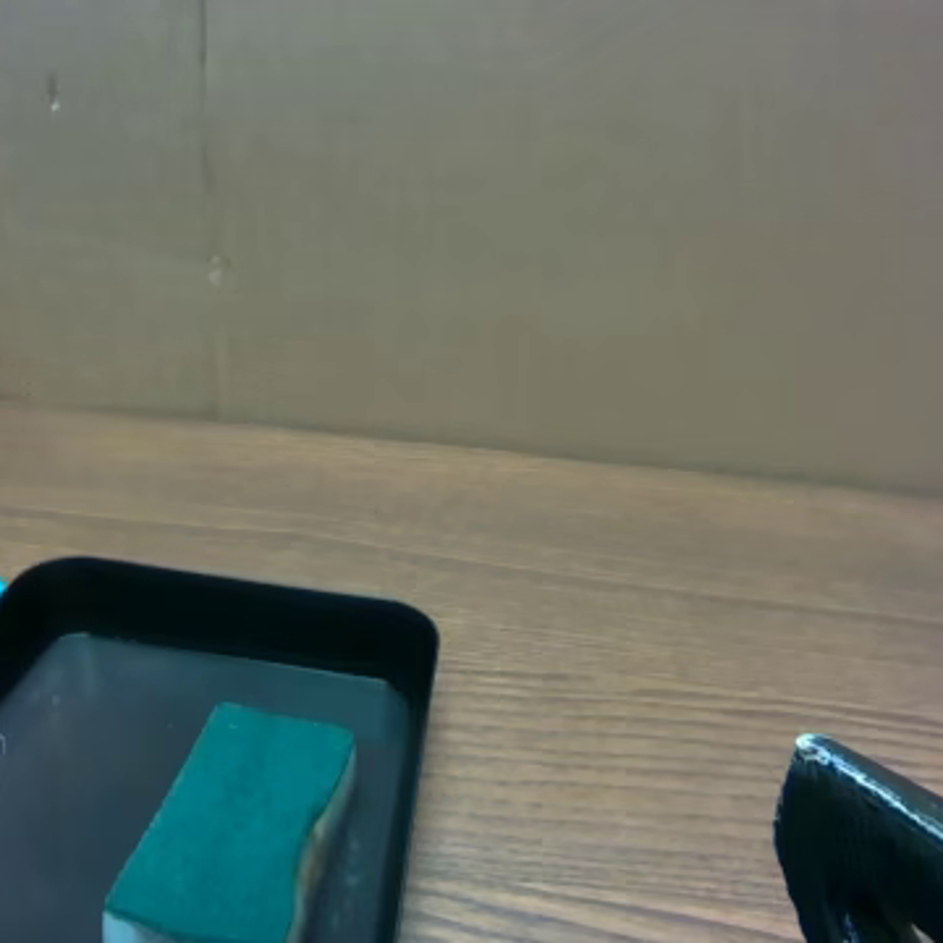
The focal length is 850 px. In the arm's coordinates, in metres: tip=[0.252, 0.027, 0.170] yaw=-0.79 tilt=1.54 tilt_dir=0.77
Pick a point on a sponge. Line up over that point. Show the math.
Sponge: at (213, 886)
Spot straight below the gripper: below the picture
Gap right in the picture ≈ -0.037 m
Gap up in the picture ≈ 0.100 m
Picture right, in the arm's axes = (cos(yaw), sin(yaw)) = (cos(-0.79), sin(-0.79)) = (0.704, -0.710)
Picture up, in the arm's axes = (-sin(yaw), cos(yaw)) = (0.710, 0.704)
Move = gap right × picture right + gap up × picture up = -0.037 × (0.704, -0.710) + 0.100 × (0.710, 0.704) = (0.045, 0.097) m
New position = tip + move = (0.252, 0.027) + (0.045, 0.097) = (0.297, 0.124) m
Distance to move = √(0.045² + 0.097²) = 0.107 m
Lined up already (within 0.02 m)? 0.107 ≥ 0.02, so no
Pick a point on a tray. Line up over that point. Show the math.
Tray: at (79, 682)
Spot straight below the gripper: below the picture
Gap right in the picture ≈ -0.116 m
Gap up in the picture ≈ 0.222 m
Picture right, in the arm's axes = (cos(yaw), sin(yaw)) = (cos(-0.79), sin(-0.79)) = (0.704, -0.710)
Picture up, in the arm's axes = (-sin(yaw), cos(yaw)) = (0.710, 0.704)
Move = gap right × picture right + gap up × picture up = -0.116 × (0.704, -0.710) + 0.222 × (0.710, 0.704) = (0.076, 0.239) m
New position = tip + move = (0.252, 0.027) + (0.076, 0.239) = (0.328, 0.266) m
Distance to move = √(0.076² + 0.239²) = 0.251 m
Lined up already (within 0.02 m)? 0.251 ≥ 0.02, so no
